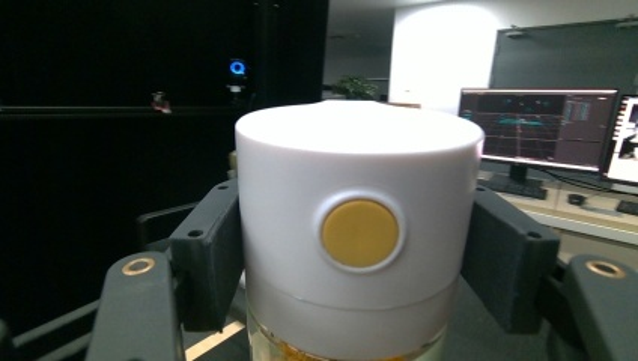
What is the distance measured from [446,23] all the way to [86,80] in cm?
381.1

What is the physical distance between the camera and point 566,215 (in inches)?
47.63

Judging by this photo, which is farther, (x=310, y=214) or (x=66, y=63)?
(x=66, y=63)

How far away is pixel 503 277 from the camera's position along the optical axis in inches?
3.06

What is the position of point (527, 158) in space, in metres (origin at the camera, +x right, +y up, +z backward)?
(0.976, 0.101, -1.521)

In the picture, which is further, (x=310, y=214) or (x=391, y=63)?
(x=391, y=63)

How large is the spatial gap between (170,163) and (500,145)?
151.5cm

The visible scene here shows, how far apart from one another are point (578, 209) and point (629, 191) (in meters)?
0.412

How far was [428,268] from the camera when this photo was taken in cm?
7.3

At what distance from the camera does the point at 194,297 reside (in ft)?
0.244

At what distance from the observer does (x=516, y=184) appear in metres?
1.543

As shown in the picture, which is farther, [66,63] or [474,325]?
[66,63]

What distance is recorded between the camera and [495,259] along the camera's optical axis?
0.081m

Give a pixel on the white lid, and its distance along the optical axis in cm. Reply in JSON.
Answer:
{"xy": [360, 232], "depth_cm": 6.6}

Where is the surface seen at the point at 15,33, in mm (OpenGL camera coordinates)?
(-845, 409, -912)

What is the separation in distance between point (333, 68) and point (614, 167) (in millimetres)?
3864

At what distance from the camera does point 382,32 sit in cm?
414.8

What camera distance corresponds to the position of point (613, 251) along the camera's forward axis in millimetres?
1129
